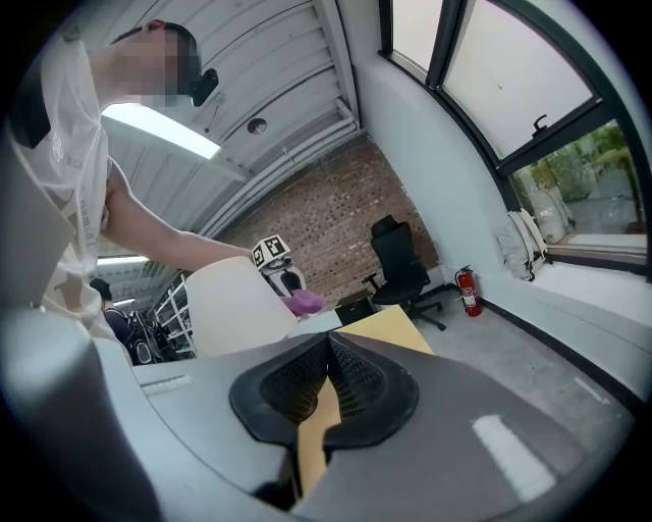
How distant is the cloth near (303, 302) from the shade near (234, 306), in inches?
6.3 inches.
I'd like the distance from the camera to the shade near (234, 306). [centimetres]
21.8 centimetres.
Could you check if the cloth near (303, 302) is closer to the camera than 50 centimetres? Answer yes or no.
Yes.
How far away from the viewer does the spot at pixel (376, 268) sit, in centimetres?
204.1 centimetres.
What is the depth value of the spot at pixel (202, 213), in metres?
2.378 metres.
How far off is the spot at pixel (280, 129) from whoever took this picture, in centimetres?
168.9 centimetres.
